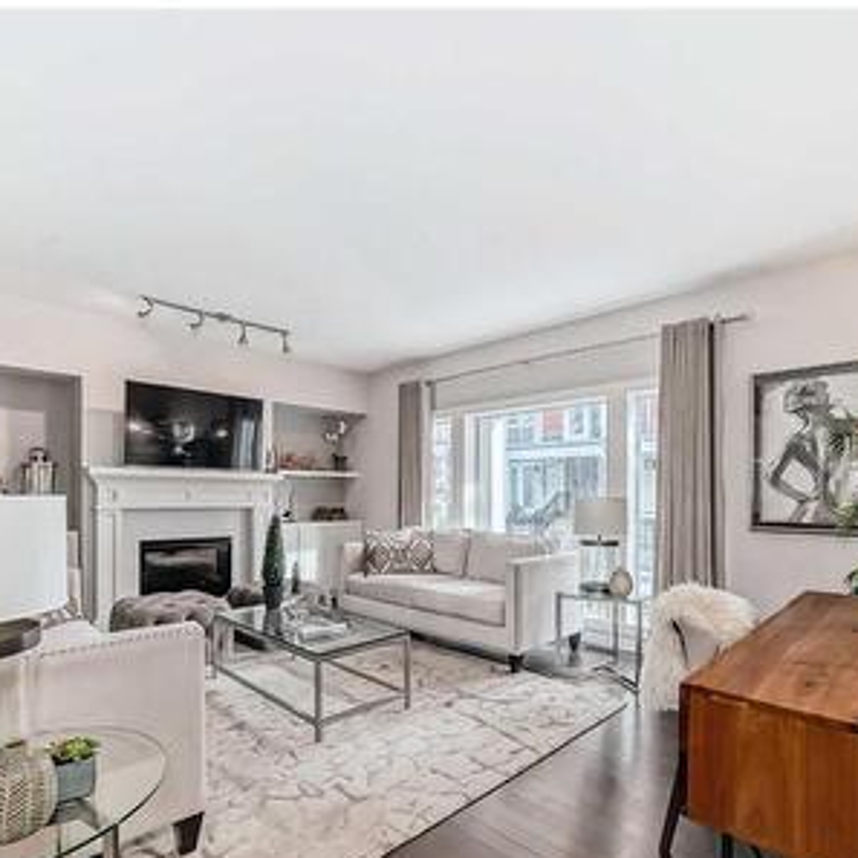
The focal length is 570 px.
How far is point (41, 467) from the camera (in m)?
4.22
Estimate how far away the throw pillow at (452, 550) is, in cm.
467.6
